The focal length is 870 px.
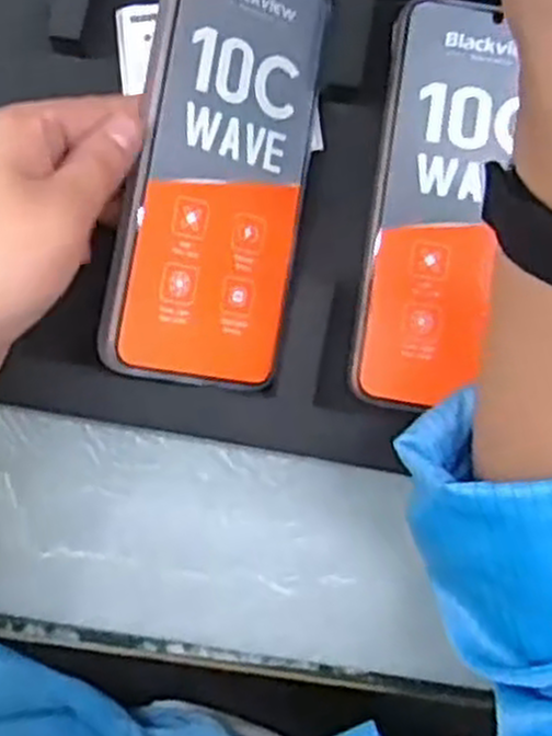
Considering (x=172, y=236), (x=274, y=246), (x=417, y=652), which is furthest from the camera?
(x=417, y=652)

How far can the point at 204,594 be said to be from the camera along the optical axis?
383 mm

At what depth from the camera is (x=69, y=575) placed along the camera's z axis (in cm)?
37.7

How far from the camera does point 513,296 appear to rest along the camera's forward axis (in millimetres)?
281

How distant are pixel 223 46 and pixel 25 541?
21.9cm

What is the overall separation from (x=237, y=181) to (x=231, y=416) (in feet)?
0.303

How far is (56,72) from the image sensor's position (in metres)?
0.357

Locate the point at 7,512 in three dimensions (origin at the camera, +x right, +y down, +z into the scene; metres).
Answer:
(-0.113, 0.059, 0.372)

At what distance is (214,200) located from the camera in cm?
33.4

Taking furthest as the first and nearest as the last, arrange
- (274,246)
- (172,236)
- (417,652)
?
(417,652) → (274,246) → (172,236)

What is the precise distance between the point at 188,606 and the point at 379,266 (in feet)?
0.526

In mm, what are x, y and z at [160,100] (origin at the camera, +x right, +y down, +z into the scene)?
(-43, -99, 313)

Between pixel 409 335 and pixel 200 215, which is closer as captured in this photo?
pixel 200 215

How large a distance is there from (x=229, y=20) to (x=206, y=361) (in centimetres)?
13.4

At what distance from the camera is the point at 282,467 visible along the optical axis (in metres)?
0.386

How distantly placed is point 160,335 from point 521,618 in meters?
0.150

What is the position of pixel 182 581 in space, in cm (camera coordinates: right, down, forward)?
(-4.0, 8.5, 38.1)

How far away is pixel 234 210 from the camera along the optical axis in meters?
0.341

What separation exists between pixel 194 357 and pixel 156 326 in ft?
0.069

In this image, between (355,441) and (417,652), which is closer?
(355,441)

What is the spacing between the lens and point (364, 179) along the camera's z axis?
37.2 centimetres

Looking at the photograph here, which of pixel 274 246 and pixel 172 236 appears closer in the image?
pixel 172 236

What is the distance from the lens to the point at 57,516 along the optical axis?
376mm
